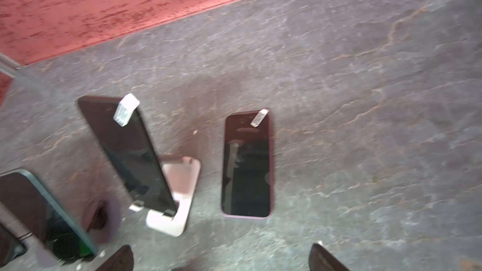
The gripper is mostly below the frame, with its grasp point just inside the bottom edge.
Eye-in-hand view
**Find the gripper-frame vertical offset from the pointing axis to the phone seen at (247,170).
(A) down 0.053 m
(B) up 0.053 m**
A

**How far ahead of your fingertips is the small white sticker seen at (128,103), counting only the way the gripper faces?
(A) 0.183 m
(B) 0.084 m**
B

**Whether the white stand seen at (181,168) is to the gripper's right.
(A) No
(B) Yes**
A

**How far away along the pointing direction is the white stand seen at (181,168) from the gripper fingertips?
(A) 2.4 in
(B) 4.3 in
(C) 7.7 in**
C

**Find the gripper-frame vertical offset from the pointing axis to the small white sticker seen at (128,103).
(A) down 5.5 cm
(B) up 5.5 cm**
B

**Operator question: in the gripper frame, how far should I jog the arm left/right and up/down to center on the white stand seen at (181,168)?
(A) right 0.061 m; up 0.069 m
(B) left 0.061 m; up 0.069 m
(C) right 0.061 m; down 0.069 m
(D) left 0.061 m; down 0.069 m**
D

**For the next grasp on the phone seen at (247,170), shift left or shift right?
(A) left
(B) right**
B

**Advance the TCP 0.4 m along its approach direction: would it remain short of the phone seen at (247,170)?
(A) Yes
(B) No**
B

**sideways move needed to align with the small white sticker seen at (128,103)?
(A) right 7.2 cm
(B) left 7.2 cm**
B

